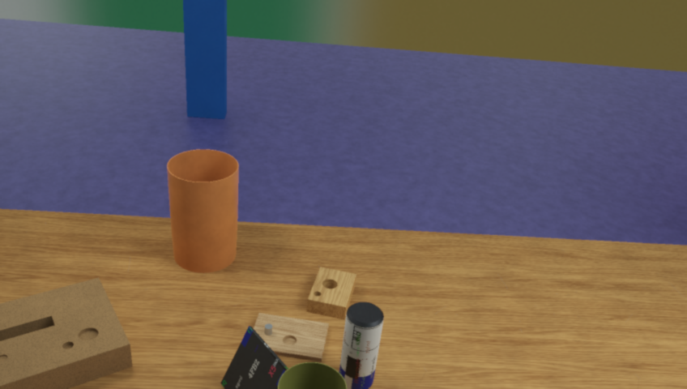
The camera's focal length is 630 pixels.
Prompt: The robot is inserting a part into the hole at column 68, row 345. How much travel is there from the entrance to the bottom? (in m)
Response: 0.007 m

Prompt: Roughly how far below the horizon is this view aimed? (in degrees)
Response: 30°

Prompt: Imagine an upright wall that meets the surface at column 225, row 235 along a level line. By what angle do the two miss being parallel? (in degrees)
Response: 1°

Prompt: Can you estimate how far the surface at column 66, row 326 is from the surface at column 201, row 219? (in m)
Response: 0.269 m

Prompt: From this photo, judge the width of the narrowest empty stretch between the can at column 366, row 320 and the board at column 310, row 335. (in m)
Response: 0.035 m

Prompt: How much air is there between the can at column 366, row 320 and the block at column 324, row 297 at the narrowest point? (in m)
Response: 0.107 m

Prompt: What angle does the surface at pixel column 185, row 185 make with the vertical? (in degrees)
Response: 0°

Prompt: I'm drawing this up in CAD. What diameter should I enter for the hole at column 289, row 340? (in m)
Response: 0.023 m

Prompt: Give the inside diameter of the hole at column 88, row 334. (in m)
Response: 0.028 m

